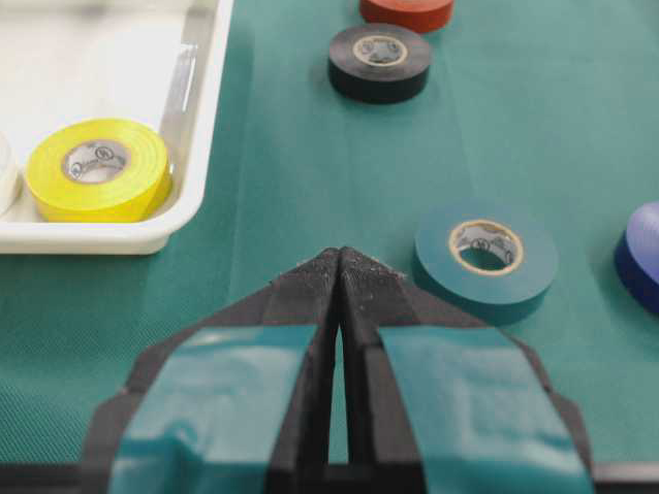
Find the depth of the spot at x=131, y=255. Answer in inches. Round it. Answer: 13
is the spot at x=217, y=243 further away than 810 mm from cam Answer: no
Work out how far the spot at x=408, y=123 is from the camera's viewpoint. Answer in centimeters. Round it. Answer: 42
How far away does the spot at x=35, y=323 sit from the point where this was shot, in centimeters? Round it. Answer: 31
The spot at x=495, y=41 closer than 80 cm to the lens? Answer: yes
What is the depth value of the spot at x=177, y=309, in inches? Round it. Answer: 12
